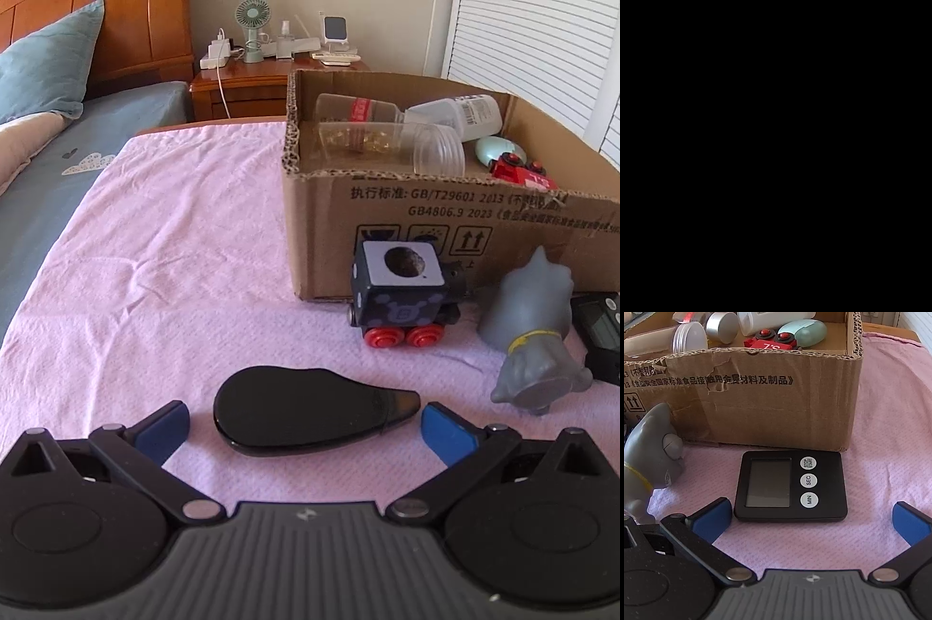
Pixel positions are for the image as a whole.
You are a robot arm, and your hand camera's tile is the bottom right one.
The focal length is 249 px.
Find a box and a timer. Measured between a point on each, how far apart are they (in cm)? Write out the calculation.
Box: at (754, 403), depth: about 14.3 cm
Timer: at (791, 486), depth: about 15.2 cm
Difference across the image: about 5.5 cm
Depth difference = 15.2 - 14.3 = 0.9 cm
Straight-line distance = sqrt(difference across the image^2 + depth difference^2) = sqrt(5.5^2 + 0.9^2) = 5.6 cm
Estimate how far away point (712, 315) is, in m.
0.241
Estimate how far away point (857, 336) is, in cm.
14.3
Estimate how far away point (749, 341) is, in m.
0.208
